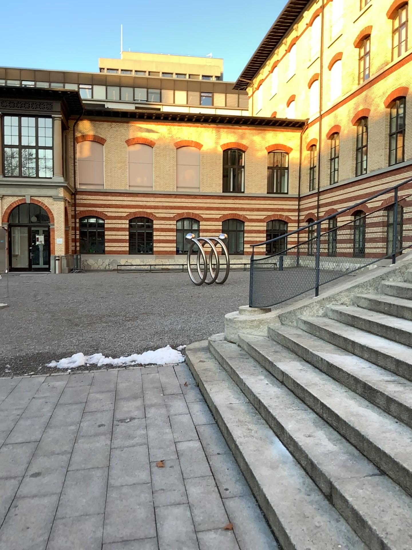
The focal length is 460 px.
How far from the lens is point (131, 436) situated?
153 inches

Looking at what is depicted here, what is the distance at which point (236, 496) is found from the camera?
2908 millimetres

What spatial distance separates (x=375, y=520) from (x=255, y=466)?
99cm

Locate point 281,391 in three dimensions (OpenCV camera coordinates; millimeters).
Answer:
(667, 1070, 3998)

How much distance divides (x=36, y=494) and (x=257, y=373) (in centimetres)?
232

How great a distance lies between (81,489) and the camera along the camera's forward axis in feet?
10.0

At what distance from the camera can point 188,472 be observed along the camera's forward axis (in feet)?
10.6

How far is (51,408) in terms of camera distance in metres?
4.33

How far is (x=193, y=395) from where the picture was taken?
469cm

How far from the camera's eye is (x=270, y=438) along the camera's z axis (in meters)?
3.44

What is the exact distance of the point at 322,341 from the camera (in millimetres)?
4789

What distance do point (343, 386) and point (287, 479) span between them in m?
1.08

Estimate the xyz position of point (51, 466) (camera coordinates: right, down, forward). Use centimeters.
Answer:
(-113, 145, 336)

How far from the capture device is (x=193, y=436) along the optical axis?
3799 millimetres

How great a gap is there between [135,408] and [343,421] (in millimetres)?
2060

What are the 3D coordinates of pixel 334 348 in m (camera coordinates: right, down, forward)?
(1.28, 0.78, 4.49)
